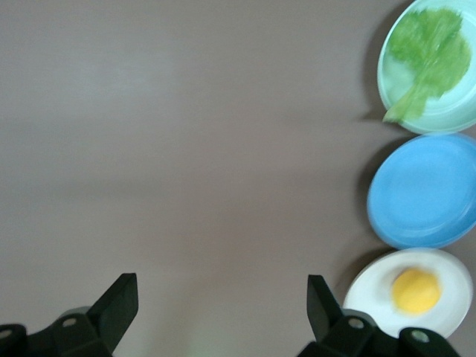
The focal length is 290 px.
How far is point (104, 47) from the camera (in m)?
0.423
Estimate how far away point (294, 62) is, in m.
0.427
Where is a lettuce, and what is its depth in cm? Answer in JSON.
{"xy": [430, 45], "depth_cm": 39.7}
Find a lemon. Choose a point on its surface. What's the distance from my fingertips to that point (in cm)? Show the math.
Where the fingertips would meet: at (222, 290), depth ≈ 16.4 cm
Lemon: at (416, 291), depth ≈ 49.1 cm
Forward = object depth − fingertip depth = 49.1 − 16.4 = 32.7 cm
Right of the fingertips ≈ 31.2 cm
Down from the fingertips ≈ 12.6 cm
Straight-line distance = √(forward² + right² + down²) = √(32.7² + 31.2² + 12.6²) = 46.9 cm
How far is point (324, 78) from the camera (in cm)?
43.3
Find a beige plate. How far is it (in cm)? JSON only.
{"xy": [370, 285], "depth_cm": 52.4}
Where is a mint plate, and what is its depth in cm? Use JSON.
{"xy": [454, 117], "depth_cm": 42.8}
